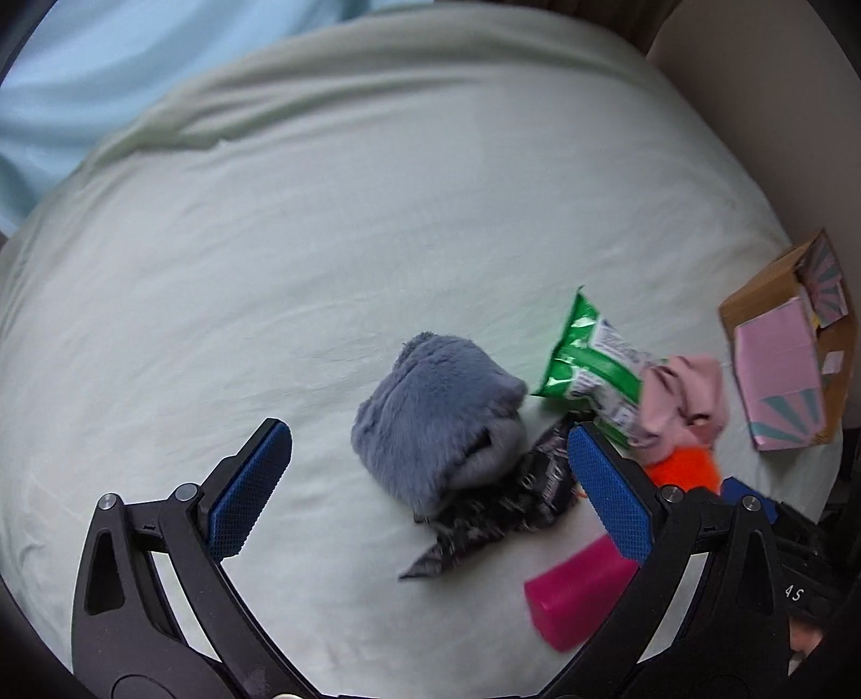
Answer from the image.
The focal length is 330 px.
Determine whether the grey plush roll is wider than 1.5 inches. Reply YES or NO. YES
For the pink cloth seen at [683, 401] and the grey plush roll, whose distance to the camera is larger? the pink cloth
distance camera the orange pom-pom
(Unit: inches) 5.7 inches
